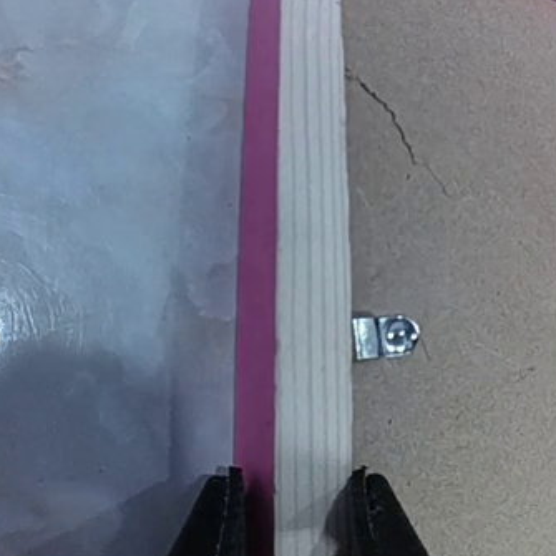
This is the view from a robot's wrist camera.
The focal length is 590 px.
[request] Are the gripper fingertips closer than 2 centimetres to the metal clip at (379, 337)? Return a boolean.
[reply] false
